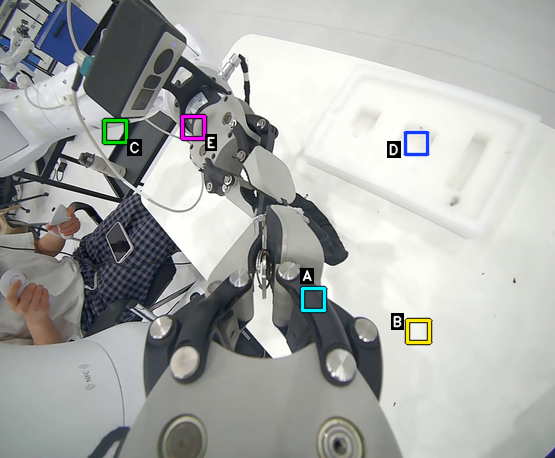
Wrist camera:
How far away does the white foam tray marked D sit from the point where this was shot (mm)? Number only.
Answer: 331
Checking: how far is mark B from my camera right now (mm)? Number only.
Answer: 311
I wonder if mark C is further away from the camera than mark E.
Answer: yes
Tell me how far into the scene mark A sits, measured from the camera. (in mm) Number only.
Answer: 74
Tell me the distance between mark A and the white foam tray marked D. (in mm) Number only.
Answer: 376
